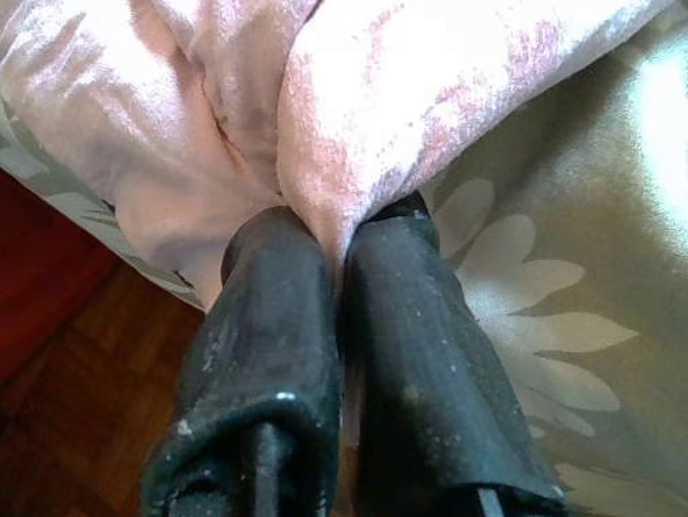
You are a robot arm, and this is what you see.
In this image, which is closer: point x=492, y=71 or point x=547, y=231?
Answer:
point x=492, y=71
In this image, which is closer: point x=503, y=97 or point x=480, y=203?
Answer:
point x=503, y=97
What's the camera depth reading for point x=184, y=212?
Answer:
11.3 centimetres
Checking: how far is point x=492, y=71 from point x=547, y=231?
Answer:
4.7 centimetres
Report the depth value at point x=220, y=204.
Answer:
10.5 centimetres
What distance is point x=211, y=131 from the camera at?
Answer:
10.1 centimetres
